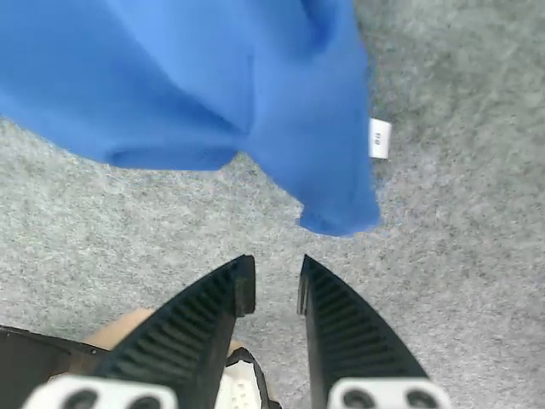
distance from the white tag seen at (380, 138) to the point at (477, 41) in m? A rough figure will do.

About 0.05 m.

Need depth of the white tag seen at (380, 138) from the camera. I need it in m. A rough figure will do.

0.17 m, roughly.

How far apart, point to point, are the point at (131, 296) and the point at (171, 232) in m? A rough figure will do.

Looks like 0.06 m.

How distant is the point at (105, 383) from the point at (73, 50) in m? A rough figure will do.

Best guess: 0.14 m.

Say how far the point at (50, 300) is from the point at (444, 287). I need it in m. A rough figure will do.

Approximately 0.24 m.

